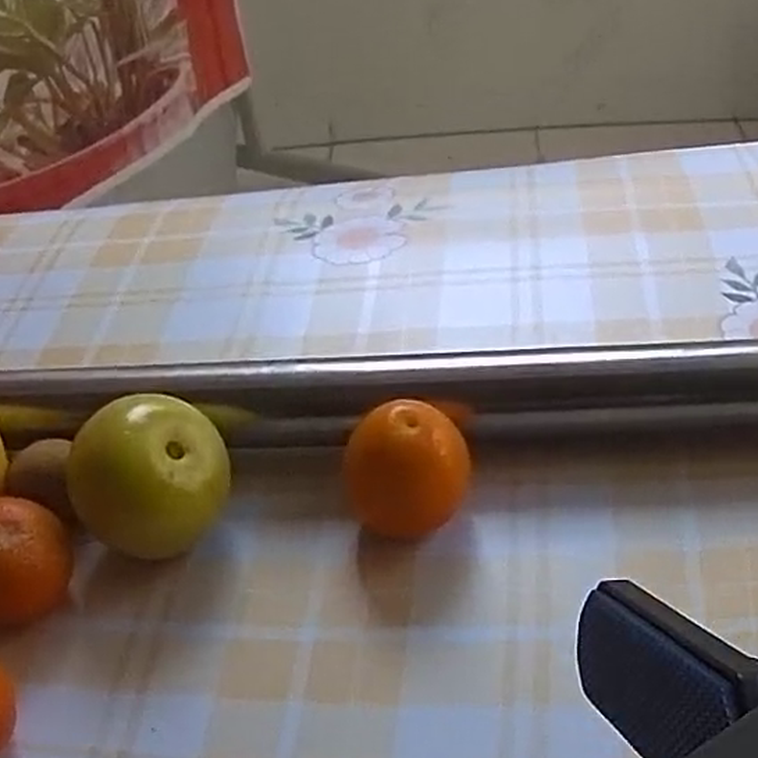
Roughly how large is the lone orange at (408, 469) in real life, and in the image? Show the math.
Physical span: about 4.0 cm
Opposite edges: (408, 398), (408, 541)
Span in the image = 541 - 398 = 143 px
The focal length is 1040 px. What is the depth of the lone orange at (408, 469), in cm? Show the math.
Depth = focal length * physical span / span in the image = 1040 * 4.0 / 143 = 29.1 cm
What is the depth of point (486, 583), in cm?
27.2
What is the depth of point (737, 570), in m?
0.253
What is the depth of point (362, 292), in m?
0.390
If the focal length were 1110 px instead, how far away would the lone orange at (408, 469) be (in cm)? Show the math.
Depth = focal length * physical span / span in the image = 1110 * 4.0 / 143 = 31.0 cm
